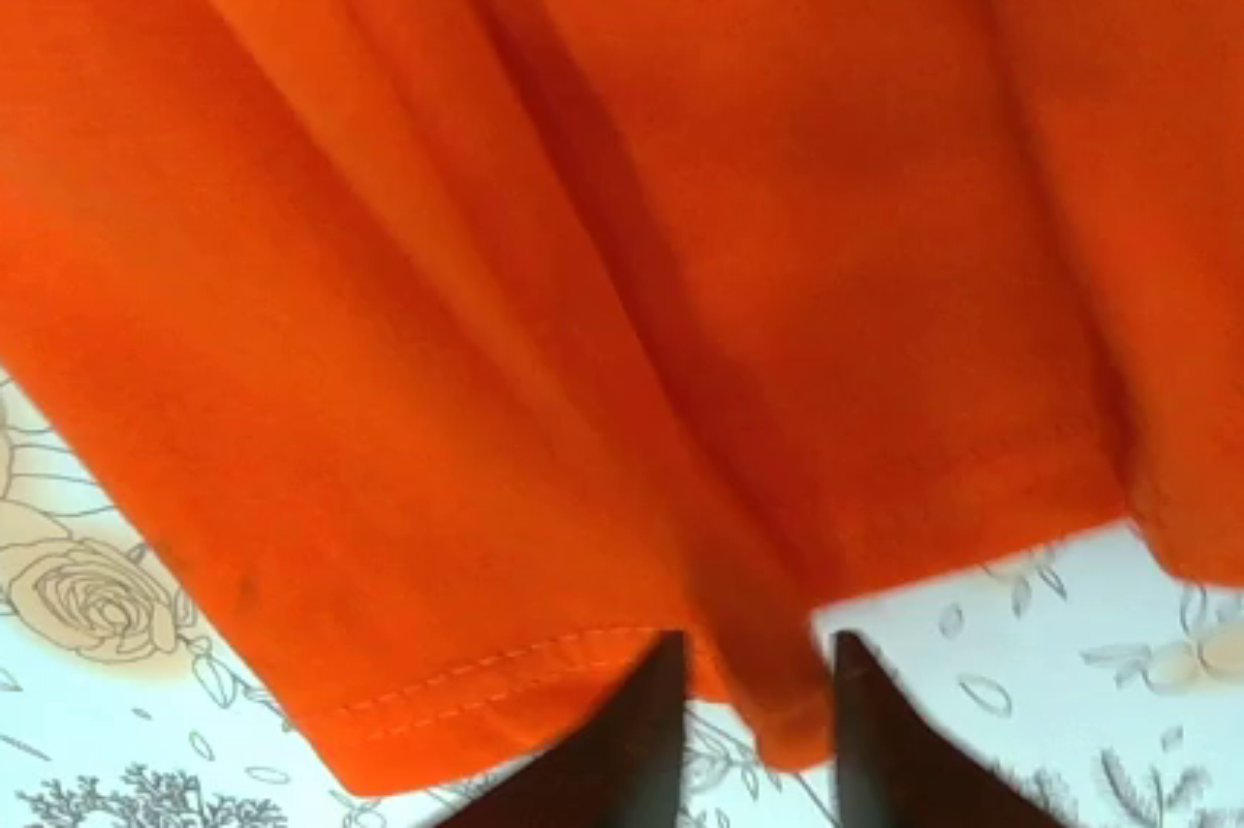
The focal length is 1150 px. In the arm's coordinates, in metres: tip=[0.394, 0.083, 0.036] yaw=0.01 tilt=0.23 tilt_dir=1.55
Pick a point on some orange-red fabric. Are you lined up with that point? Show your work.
Orange-red fabric: at (553, 222)
Spot straight below the gripper: (755, 607)
Error right in the image ≈ -0.021 m
Error up in the image ≈ 0.052 m
Image right, in the arm's axes = (cos(yaw), sin(yaw)) = (cos(0.01), sin(0.01)) = (1.000, 0.010)
Image up, in the arm's axes = (-sin(yaw), cos(yaw)) = (-0.010, 1.000)
Move = error right * image right + error up * image up = -0.021 * (1.000, 0.010) + 0.052 * (-0.010, 1.000) = (-0.022, 0.052) m
New position = tip + move = (0.394, 0.083) + (-0.022, 0.052) = (0.372, 0.135) m
Distance to move = sqrt((-0.022)^2 + 0.052^2) = 0.056 m
Lined up (within 0.02 m)? 0.056 >= 0.02, so no
